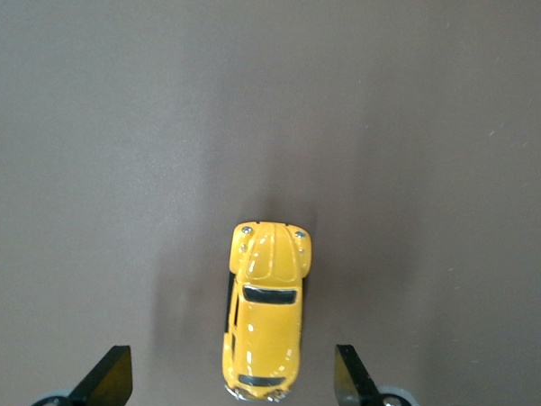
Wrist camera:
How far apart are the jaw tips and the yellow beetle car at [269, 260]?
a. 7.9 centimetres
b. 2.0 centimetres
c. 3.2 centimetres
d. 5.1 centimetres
d
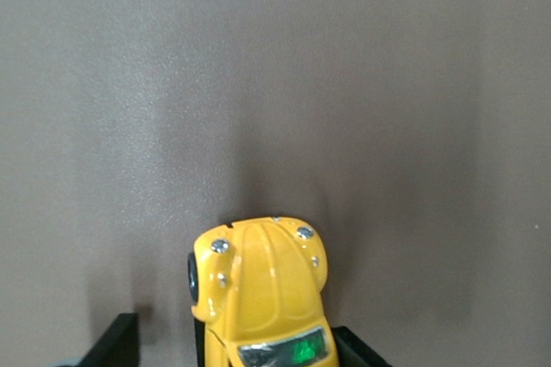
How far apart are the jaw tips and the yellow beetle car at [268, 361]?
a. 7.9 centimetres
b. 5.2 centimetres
b
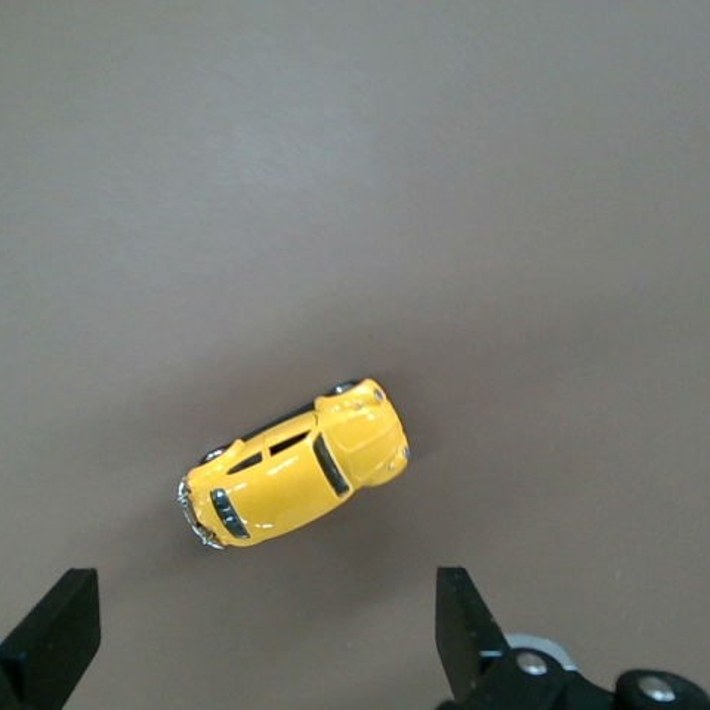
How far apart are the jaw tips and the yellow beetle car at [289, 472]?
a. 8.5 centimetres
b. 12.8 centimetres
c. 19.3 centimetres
a
